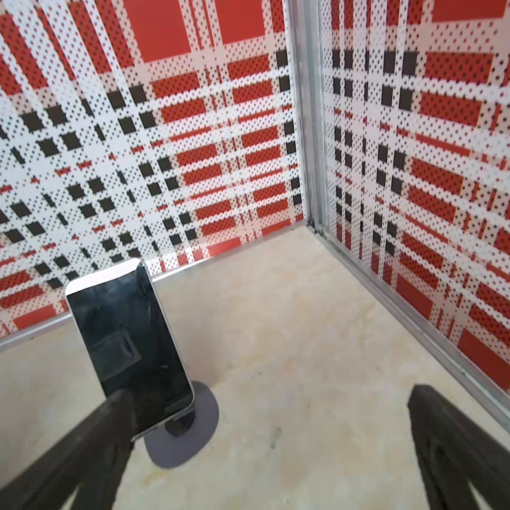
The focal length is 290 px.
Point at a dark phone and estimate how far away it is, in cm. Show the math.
Location: (115, 309)
Endpoints: (101, 271), (161, 422)
Size in pixels = √((161 - 101)² + (422 - 271)²) = 162 px
Physical size ≈ 14.5 cm
Depth = focal length · physical size / size in pixels = 290 · 14.5 / 162 = 26.0 cm
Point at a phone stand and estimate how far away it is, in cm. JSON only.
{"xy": [177, 440], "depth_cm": 31.3}
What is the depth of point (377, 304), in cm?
40.7
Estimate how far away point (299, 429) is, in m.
0.303
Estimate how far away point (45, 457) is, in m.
0.066
